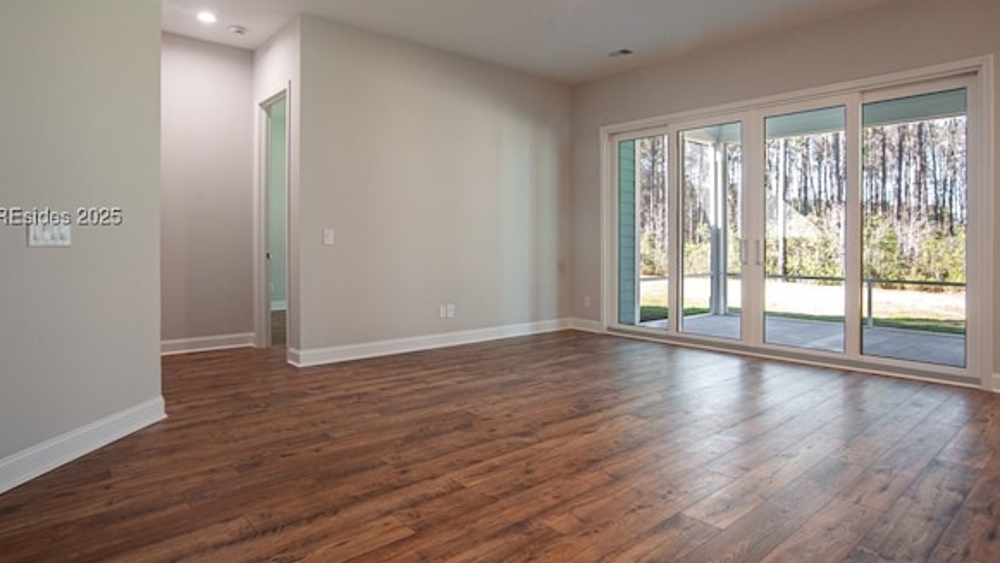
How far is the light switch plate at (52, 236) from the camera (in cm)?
264.3
